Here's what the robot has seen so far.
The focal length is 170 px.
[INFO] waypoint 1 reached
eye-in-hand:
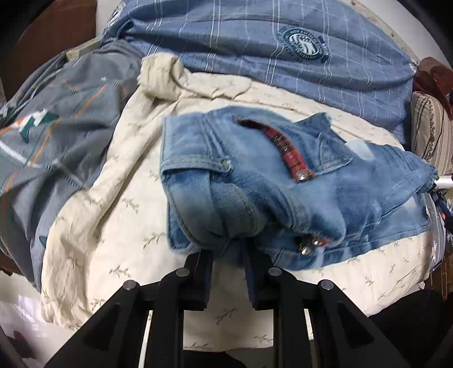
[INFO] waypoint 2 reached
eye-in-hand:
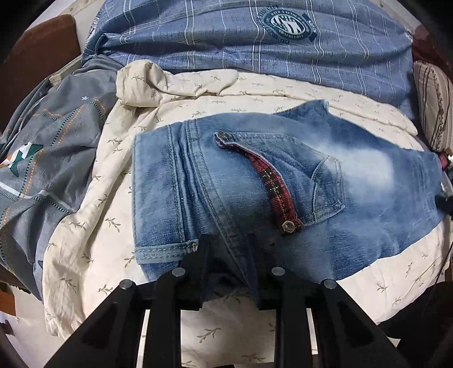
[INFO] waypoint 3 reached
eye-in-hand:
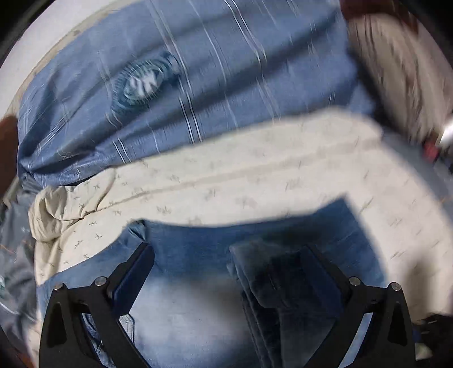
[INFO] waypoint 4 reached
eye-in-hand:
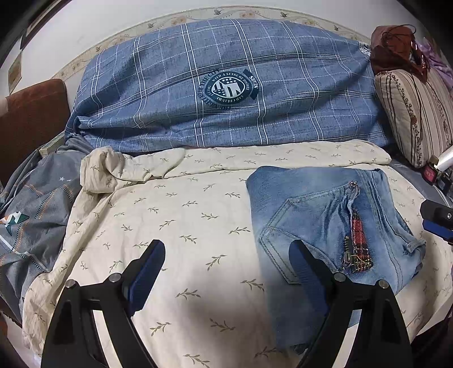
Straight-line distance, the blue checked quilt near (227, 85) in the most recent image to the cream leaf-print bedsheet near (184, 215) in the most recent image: 34.5 cm.
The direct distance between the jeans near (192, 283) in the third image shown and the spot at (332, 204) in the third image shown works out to 17.5 cm.
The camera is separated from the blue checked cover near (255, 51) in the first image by 31.1 cm.
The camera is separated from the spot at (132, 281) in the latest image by 6.8 cm.
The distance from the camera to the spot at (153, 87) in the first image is 24.0 cm.
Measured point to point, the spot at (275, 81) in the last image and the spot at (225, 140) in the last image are 21.7 cm apart.
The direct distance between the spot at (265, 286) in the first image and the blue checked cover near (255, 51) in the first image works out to 46.1 cm.
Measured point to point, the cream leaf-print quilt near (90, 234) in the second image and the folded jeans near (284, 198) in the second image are 21.2 cm apart.
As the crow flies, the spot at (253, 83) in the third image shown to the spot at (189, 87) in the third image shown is 12.3 cm.
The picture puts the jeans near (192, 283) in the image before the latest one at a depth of 15.2 cm.
